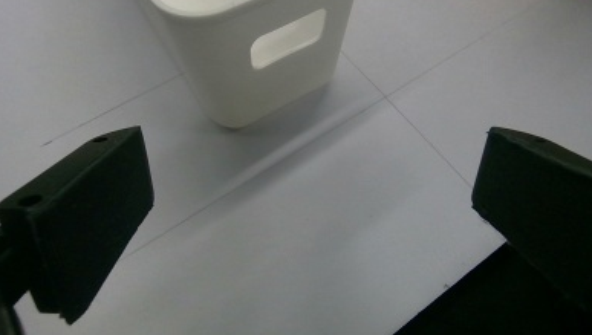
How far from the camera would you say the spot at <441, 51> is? 9.2 inches
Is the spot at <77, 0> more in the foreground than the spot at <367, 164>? no
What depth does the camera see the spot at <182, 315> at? 6.4 inches
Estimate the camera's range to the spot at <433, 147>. 8.0 inches
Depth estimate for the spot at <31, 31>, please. 9.4 inches
